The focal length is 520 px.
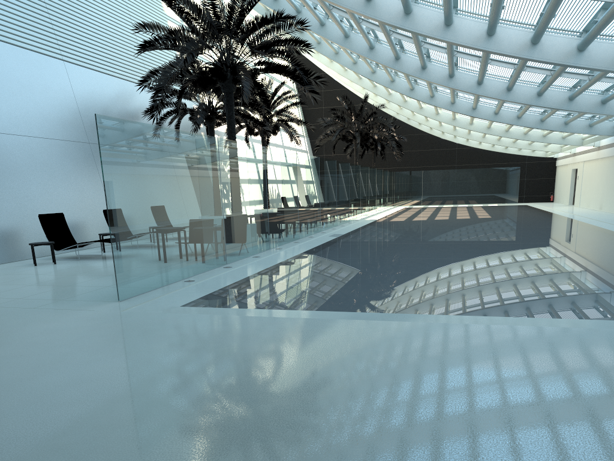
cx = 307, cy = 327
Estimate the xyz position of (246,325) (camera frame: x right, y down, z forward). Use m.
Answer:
(-0.72, -0.03, 6.27)

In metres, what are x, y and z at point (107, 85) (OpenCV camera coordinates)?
(-7.00, -8.49, 18.34)

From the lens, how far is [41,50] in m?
15.6

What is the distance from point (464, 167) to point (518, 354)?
129ft

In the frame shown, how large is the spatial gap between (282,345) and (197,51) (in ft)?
31.3

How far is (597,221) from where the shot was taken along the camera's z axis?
2025 cm

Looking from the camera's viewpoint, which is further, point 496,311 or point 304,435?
point 496,311

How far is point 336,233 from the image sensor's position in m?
19.0

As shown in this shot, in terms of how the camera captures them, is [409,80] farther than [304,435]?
Yes

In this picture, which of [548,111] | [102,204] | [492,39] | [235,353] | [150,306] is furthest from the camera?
[548,111]

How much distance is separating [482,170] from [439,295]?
35212mm

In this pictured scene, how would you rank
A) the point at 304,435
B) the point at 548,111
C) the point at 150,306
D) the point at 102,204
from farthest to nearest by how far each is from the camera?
the point at 548,111 → the point at 102,204 → the point at 150,306 → the point at 304,435

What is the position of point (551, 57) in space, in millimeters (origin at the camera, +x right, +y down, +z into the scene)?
(5284, -5845, 11306)

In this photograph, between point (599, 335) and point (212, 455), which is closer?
point (212, 455)

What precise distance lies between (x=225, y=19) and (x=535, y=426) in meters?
13.3

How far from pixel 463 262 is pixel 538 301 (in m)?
3.93

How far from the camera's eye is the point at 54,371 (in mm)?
4835

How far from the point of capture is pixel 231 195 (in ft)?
38.0

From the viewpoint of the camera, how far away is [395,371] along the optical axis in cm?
453

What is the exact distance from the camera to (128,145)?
7935mm

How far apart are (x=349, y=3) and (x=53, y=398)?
11679mm

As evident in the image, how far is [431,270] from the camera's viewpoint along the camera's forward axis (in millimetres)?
10135

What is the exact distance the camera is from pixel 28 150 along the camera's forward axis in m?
14.4
